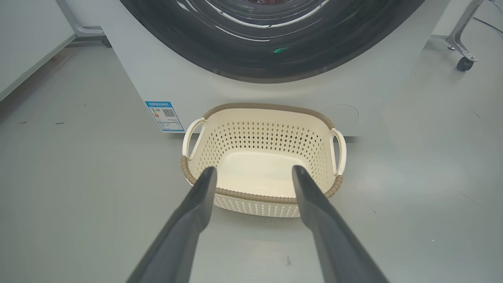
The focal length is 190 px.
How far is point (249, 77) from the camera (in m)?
0.356
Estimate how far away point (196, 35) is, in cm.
31.0
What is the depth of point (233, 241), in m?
0.396
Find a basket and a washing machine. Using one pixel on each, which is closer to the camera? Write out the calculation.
Basket: pixel (259, 138), depth ≈ 50.6 cm
Washing machine: pixel (318, 55), depth ≈ 31.6 cm
Depths: 31.6 < 50.6
Answer: washing machine
